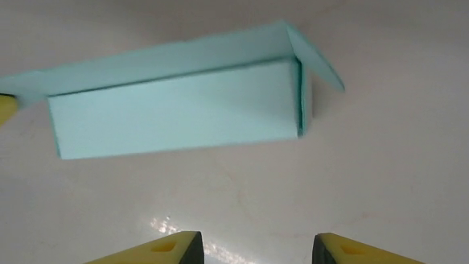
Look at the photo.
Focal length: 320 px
In the wrist image, what vertical offset does the box at 170,109 have from the end effector's pointing axis, in millimetres?
Up: 8 mm.
teleop check: sideways distance from claw to the box at 170,109, in millimetres?
Left: 47 mm.
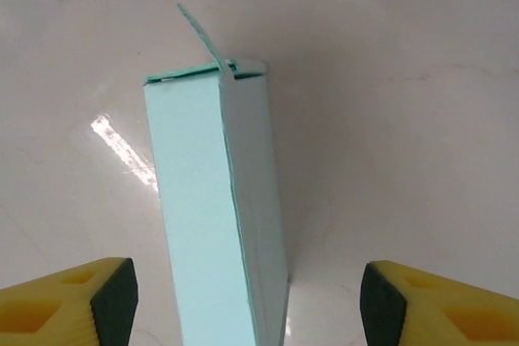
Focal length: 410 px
teleop check: sideways distance from claw to the paper box at 220,226, in millimetres?
Left: 12 mm.
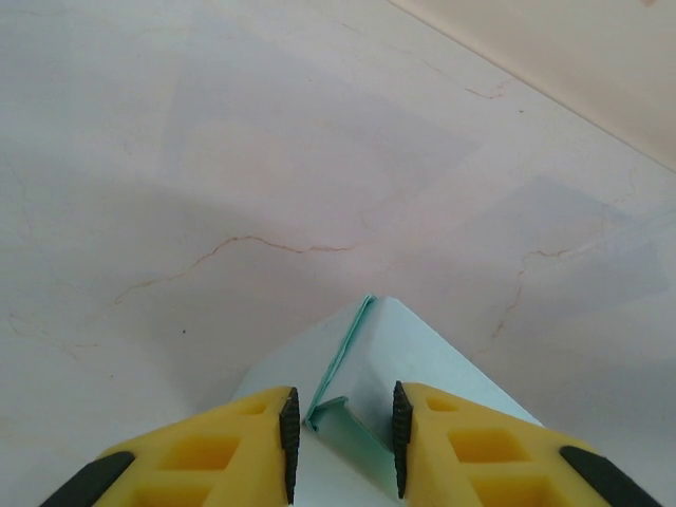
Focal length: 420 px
teleop check: sideways distance from claw to the box at 423,349, in millimetres?
Right: 21 mm.
